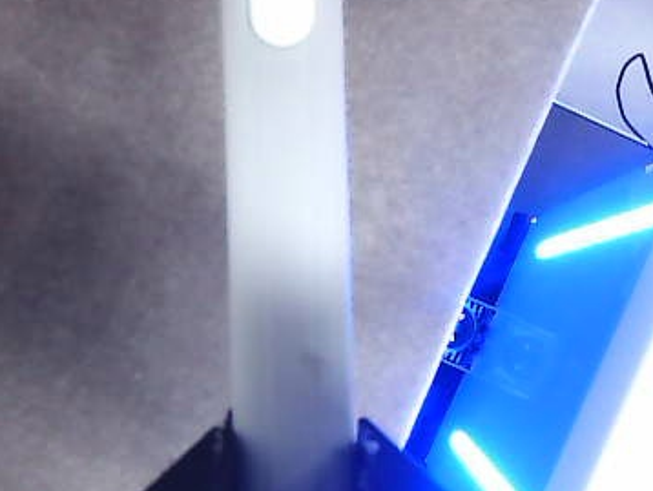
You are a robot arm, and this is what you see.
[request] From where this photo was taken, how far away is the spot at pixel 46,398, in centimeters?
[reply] 21.0
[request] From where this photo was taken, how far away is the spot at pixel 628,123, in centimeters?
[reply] 99.6
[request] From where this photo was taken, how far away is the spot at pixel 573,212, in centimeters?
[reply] 80.9
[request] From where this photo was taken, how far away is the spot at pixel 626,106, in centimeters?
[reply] 99.9
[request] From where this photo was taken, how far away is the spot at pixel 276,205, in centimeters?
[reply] 11.5
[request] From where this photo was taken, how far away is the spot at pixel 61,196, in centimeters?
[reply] 21.2
